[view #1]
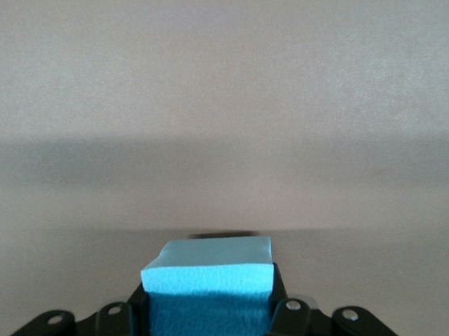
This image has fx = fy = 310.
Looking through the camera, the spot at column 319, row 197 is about 19.4 centimetres away.
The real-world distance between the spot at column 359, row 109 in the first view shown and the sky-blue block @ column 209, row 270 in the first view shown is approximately 13.1 centimetres.
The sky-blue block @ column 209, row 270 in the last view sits 12.5 centimetres from the camera.
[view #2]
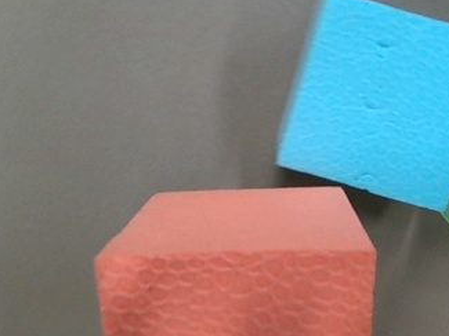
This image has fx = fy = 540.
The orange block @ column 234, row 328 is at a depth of 11.9 centimetres.
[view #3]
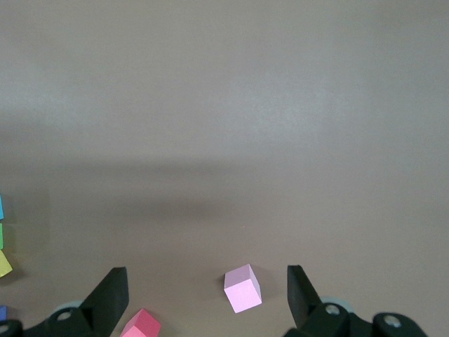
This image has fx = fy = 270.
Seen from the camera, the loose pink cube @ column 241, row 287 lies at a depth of 54.8 centimetres.
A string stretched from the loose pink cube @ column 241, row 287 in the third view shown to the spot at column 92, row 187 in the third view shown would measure 38.4 centimetres.
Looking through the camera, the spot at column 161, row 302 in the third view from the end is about 12.7 centimetres away.
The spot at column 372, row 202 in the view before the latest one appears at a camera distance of 23.7 centimetres.
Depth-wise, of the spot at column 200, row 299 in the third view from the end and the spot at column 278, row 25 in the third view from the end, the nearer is the spot at column 200, row 299 in the third view from the end.
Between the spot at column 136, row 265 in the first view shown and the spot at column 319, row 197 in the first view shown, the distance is 12.9 centimetres.
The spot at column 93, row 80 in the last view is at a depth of 56.5 centimetres.
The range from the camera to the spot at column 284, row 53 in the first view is 18.3 centimetres.
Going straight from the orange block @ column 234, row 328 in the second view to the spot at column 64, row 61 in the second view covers 16.1 centimetres.
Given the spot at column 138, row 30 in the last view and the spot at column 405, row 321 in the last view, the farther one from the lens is the spot at column 138, row 30 in the last view.
